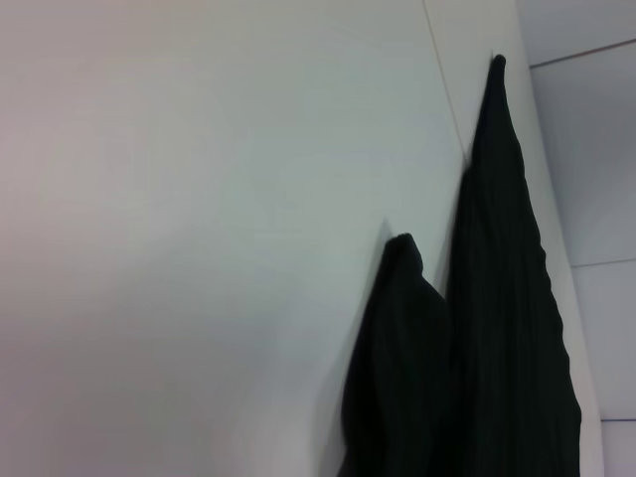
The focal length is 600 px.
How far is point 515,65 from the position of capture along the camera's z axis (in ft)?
2.61

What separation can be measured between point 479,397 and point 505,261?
0.21 m

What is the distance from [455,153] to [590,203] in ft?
2.31

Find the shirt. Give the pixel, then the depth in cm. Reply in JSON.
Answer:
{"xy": [497, 329], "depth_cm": 45.0}

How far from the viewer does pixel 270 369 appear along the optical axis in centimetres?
16.7

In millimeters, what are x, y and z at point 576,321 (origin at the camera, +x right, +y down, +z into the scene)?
(463, 137, 1065)

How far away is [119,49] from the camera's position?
0.428ft

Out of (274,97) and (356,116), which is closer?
(274,97)

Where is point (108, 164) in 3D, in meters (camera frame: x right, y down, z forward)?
(-0.041, -0.016, 0.123)

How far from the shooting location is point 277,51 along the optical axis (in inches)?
7.82

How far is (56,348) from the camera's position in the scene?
0.345ft

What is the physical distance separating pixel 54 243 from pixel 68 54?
1.48 inches

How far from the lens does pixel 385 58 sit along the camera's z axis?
1.008 ft

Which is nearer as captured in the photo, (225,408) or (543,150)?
(225,408)

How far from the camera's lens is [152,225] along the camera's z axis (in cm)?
13.2

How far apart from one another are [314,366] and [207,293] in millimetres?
59

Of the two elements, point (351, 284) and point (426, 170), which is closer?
point (351, 284)

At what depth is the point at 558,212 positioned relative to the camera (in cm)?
104.8
